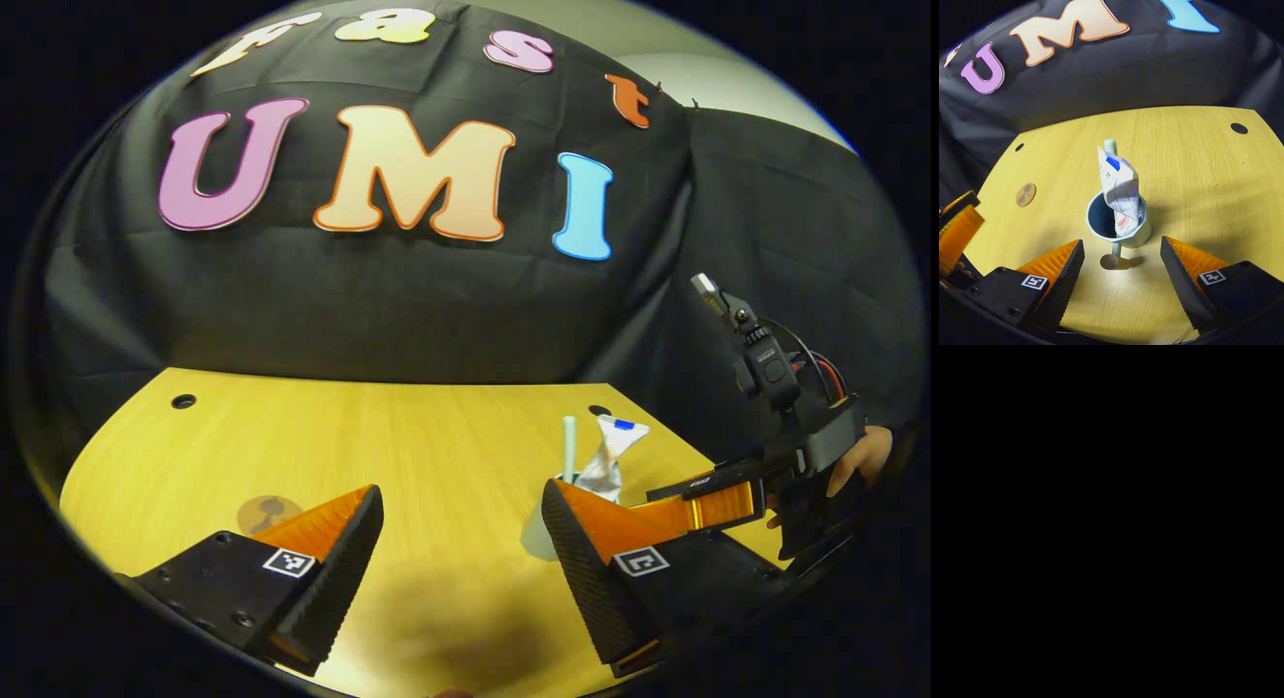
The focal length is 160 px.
- the cup seen at <1101, 225> depth: 8.0 inches
- closer to viewer the desktop seen at <1220, 191> vs pixel <993, 204>: The desktop seen at <1220, 191>
- pixel <1093, 122> z distance from camera: 22.0 inches
